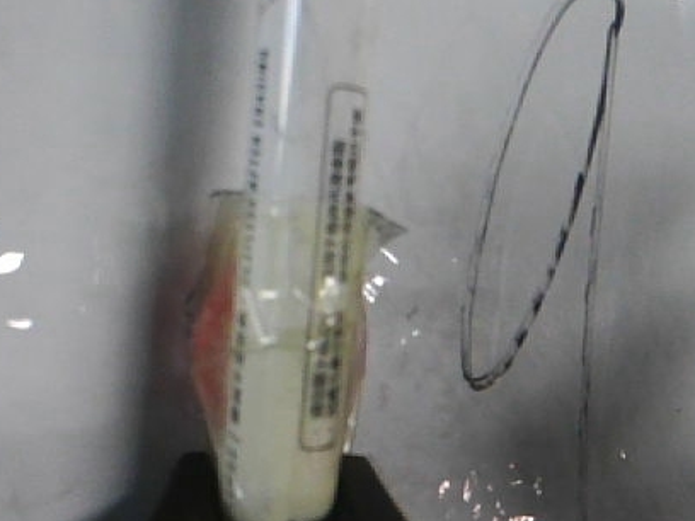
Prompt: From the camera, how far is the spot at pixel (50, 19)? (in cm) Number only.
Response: 10.3

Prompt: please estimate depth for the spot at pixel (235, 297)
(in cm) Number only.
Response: 10.7

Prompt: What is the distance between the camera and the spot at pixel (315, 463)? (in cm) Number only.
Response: 10.2

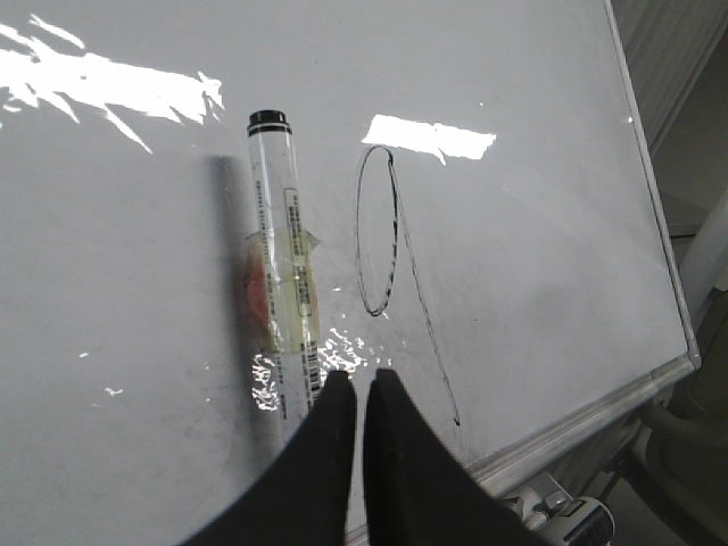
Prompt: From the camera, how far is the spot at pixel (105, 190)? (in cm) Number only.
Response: 18.1

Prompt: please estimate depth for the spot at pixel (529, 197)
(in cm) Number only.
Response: 40.0

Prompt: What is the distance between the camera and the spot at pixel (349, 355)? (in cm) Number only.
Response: 24.3

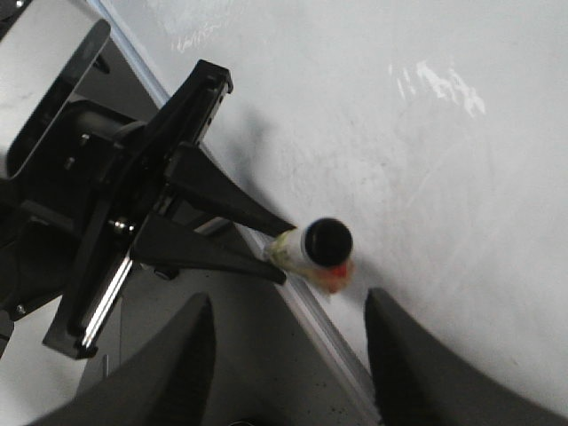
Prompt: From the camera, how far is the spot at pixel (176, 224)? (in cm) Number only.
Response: 18.0

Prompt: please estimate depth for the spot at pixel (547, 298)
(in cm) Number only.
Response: 19.0

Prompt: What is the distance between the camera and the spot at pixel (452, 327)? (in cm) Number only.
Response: 20.6

